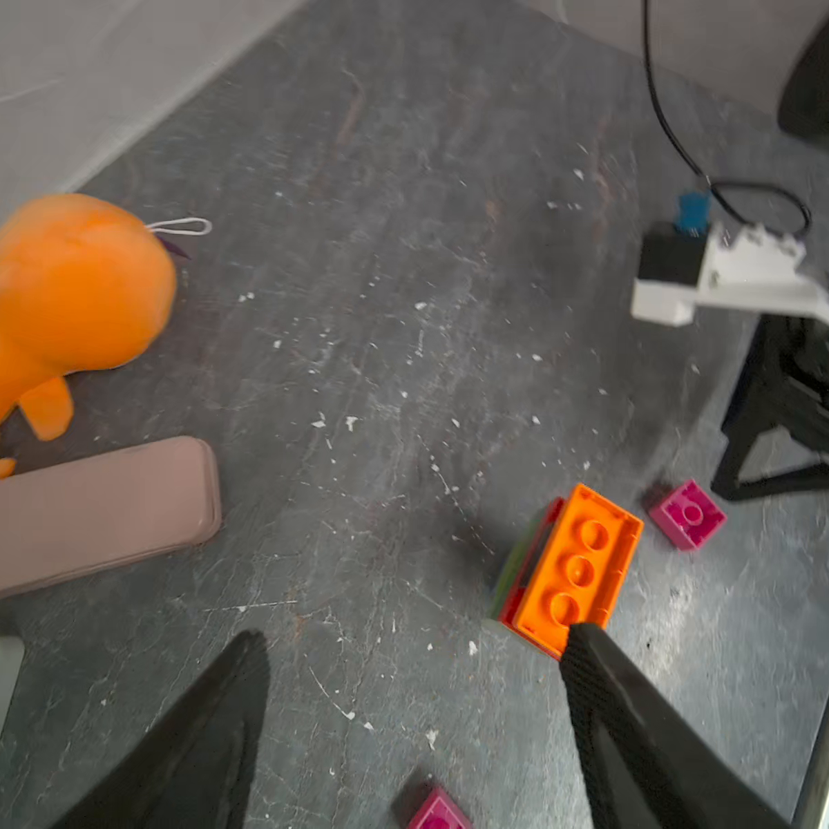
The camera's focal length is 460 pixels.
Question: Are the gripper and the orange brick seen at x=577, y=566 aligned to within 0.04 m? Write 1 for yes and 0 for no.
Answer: 0

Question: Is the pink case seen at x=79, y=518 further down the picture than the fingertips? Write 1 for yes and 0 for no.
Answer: 0.

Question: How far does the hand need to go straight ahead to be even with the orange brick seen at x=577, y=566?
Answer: 8.3 cm along the approach axis.

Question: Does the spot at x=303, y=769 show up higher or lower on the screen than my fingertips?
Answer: In the camera image, the spot at x=303, y=769 appears lower than the fingertips.

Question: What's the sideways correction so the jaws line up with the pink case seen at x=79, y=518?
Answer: Roughly 21.4 cm left.

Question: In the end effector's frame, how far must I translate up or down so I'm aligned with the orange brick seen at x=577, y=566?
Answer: It's 6.1 cm down in the gripper's frame.

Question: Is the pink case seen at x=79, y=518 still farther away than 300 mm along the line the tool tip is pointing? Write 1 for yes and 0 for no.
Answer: 0

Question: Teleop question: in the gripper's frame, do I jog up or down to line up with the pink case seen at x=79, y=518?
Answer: It's down.

